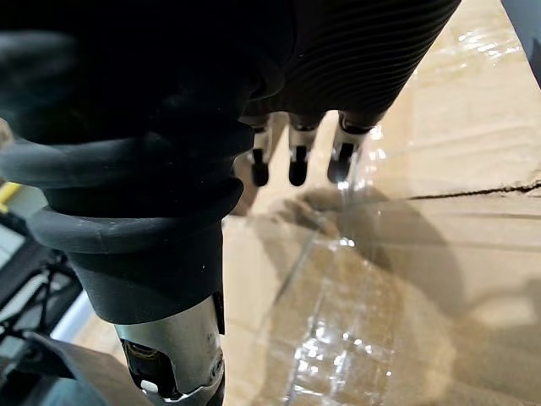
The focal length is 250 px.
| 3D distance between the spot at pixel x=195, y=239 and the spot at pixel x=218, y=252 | 11 millimetres |
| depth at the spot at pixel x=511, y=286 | 96 millimetres |
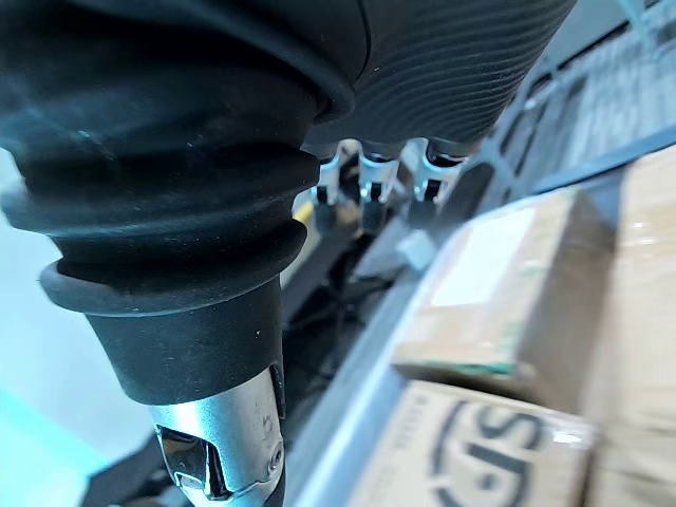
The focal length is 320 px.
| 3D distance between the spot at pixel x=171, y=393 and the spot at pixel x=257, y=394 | 19 millimetres |
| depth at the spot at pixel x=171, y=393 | 68 millimetres |
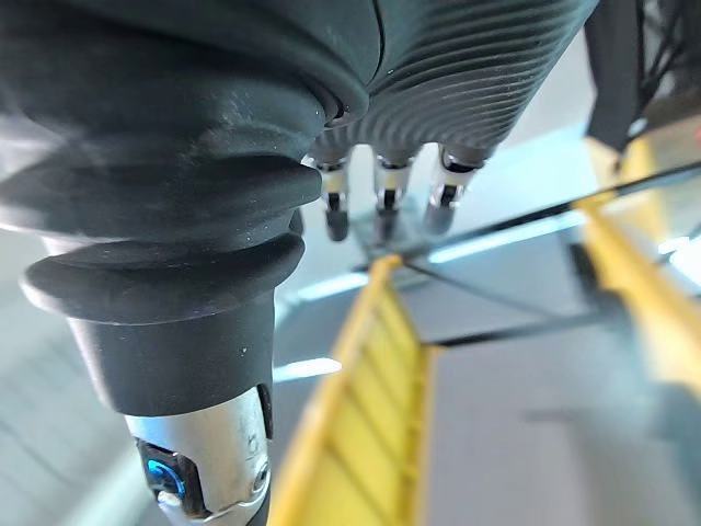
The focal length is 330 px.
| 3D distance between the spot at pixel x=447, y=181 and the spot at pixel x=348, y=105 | 86 millimetres |
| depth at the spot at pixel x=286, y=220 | 76 millimetres |
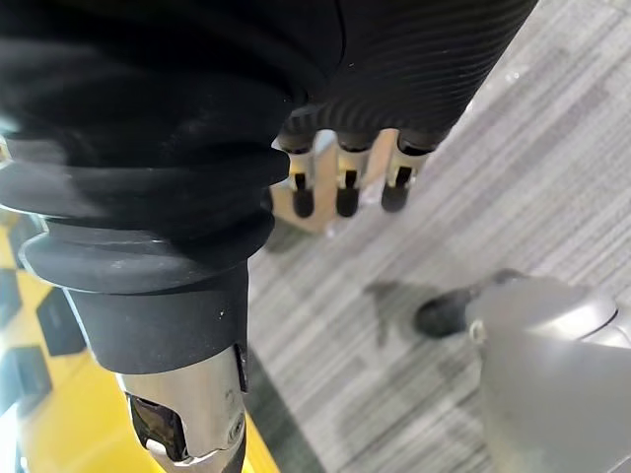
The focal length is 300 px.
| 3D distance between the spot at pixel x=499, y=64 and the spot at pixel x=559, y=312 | 507 millimetres |
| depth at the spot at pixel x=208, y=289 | 70 millimetres |
